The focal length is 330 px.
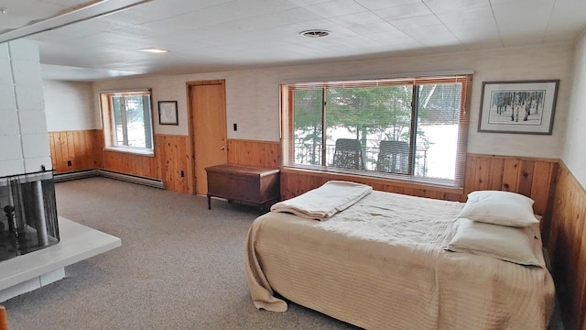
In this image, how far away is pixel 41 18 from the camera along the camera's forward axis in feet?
6.57

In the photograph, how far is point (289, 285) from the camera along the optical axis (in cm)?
245

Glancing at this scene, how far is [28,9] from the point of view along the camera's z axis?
1.84 meters

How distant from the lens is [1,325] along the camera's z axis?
48.3 inches

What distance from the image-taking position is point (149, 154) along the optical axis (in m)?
6.34

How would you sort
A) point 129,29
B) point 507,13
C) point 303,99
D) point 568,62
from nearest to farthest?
point 507,13 → point 129,29 → point 568,62 → point 303,99

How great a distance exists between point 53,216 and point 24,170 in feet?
1.50

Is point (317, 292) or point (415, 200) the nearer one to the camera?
point (317, 292)

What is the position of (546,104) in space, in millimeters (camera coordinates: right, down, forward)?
(2277, -539, 3010)

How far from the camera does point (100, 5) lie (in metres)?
1.72

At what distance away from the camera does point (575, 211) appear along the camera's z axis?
2.12 metres

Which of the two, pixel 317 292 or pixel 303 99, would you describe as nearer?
pixel 317 292

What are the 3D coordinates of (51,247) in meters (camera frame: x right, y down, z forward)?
(-2.07, 0.70, 2.87)

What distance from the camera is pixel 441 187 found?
3578 mm

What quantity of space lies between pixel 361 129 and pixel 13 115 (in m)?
3.40

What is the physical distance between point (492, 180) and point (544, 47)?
1276 mm

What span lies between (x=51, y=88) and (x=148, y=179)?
2771mm

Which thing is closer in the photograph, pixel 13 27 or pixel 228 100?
pixel 13 27

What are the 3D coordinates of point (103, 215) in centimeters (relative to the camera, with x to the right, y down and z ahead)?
(-265, 71, 467)

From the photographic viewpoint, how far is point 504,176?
3287 mm

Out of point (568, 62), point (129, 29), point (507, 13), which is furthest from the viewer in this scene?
point (568, 62)

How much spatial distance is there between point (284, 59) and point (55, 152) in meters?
5.73

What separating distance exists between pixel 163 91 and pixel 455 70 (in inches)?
183
